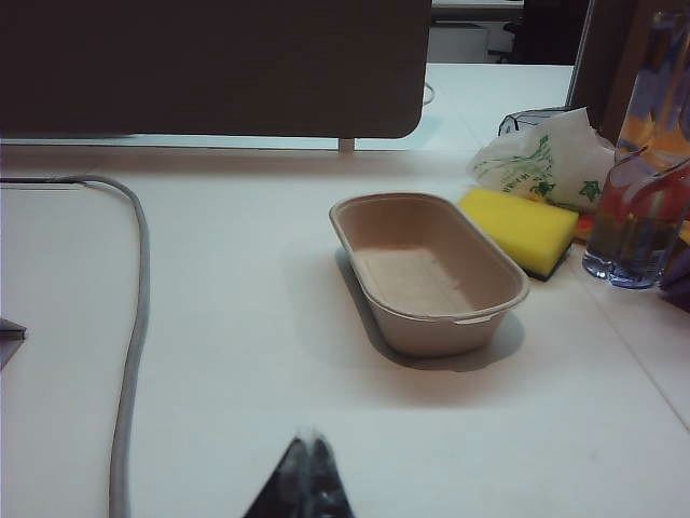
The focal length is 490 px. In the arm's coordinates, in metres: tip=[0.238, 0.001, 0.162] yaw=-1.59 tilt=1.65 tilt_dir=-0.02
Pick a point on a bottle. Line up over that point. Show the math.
Bottle: at (647, 183)
Spot straight below the gripper: below the picture
Offset right in the picture: about 0.229 m
Offset up in the picture: about 0.300 m
Picture right, in the arm's axes = (cos(yaw), sin(yaw)) = (cos(-1.59), sin(-1.59)) = (-0.019, -1.000)
Picture up, in the arm's axes = (-sin(yaw), cos(yaw)) = (1.000, -0.019)
Move = offset right * picture right + offset up * picture up = 0.229 * (-0.019, -1.000) + 0.300 * (1.000, -0.019) = (0.296, -0.235) m
Target = tip + move = (0.238, 0.001) + (0.296, -0.235) = (0.534, -0.234) m
Distance to move = sqrt(0.296^2 + (-0.235)^2) = 0.378 m
Lined up before the move (within 0.02 m)? 0.378 >= 0.02, so no
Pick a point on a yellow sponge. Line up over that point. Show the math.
Yellow sponge: at (520, 227)
Spot straight below the gripper: below the picture
Offset right in the picture: about 0.145 m
Offset up in the picture: about 0.325 m
Picture right, in the arm's axes = (cos(yaw), sin(yaw)) = (cos(-1.59), sin(-1.59)) = (-0.019, -1.000)
Picture up, in the arm's axes = (-sin(yaw), cos(yaw)) = (1.000, -0.019)
Move = offset right * picture right + offset up * picture up = 0.145 * (-0.019, -1.000) + 0.325 * (1.000, -0.019) = (0.322, -0.151) m
Target = tip + move = (0.238, 0.001) + (0.322, -0.151) = (0.560, -0.150) m
Distance to move = sqrt(0.322^2 + (-0.151)^2) = 0.356 m
Lined up before the move (within 0.02 m)? 0.356 >= 0.02, so no
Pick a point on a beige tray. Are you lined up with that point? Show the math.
Beige tray: at (431, 274)
Spot straight below the gripper: below the picture
Offset right in the picture: about 0.066 m
Offset up in the picture: about 0.299 m
Picture right, in the arm's axes = (cos(yaw), sin(yaw)) = (cos(-1.59), sin(-1.59)) = (-0.019, -1.000)
Picture up, in the arm's axes = (-sin(yaw), cos(yaw)) = (1.000, -0.019)
Move = offset right * picture right + offset up * picture up = 0.066 * (-0.019, -1.000) + 0.299 * (1.000, -0.019) = (0.298, -0.072) m
Target = tip + move = (0.238, 0.001) + (0.298, -0.072) = (0.536, -0.071) m
Distance to move = sqrt(0.298^2 + (-0.072)^2) = 0.307 m
Lined up (within 0.02 m)? 0.307 >= 0.02, so no
